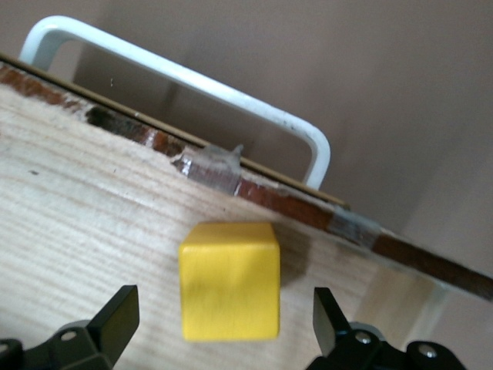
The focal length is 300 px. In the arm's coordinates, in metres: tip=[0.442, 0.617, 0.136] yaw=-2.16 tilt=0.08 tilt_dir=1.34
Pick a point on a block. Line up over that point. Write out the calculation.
Block: pixel (229, 291)
Spot straight below the gripper: (228, 294)
Offset right in the image ≈ 0.003 m
Offset up in the image ≈ 0.010 m
Image right, in the arm's axes = (cos(yaw), sin(yaw)) = (cos(-2.16), sin(-2.16)) = (-0.556, -0.831)
Image up, in the arm's axes = (-sin(yaw), cos(yaw)) = (0.831, -0.556)
Move = offset right × image right + offset up × image up = 0.003 × (-0.556, -0.831) + 0.010 × (0.831, -0.556) = (0.007, -0.008) m
New position = tip + move = (0.442, 0.617) + (0.007, -0.008) = (0.449, 0.609) m
Length of the move = √(0.007² + (-0.008)²) = 0.011 m
Lined up before the move (within 0.02 m)? 0.011 < 0.02, so yes
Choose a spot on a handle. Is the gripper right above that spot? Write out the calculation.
Handle: pixel (193, 77)
Spot straight below the gripper: (228, 294)
Offset right in the image ≈ -0.015 m
Offset up in the image ≈ 0.115 m
Image right, in the arm's axes = (cos(yaw), sin(yaw)) = (cos(-2.16), sin(-2.16)) = (-0.556, -0.831)
Image up, in the arm's axes = (-sin(yaw), cos(yaw)) = (0.831, -0.556)
Move = offset right × image right + offset up × image up = -0.015 × (-0.556, -0.831) + 0.115 × (0.831, -0.556) = (0.104, -0.051) m
New position = tip + move = (0.442, 0.617) + (0.104, -0.051) = (0.546, 0.566) m
Length of the move = √(0.104² + (-0.051)²) = 0.116 m
Lined up (within 0.02 m)? 0.116 ≥ 0.02, so no
